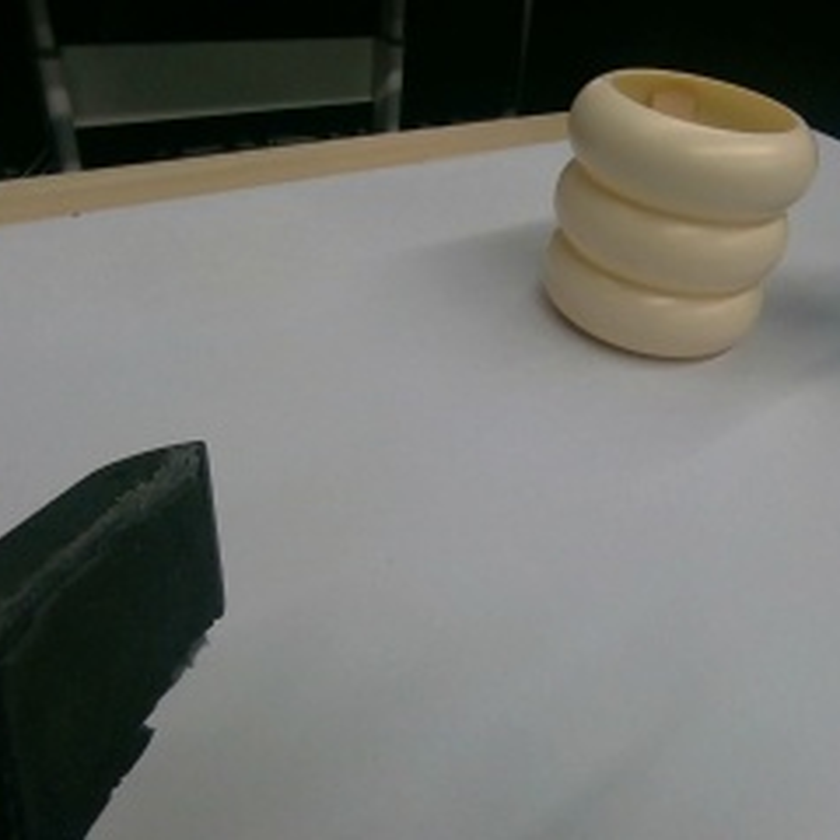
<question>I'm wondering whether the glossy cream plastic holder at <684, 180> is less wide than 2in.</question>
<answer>No.</answer>
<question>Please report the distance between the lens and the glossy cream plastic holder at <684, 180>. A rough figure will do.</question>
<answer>Roughly 11in.</answer>
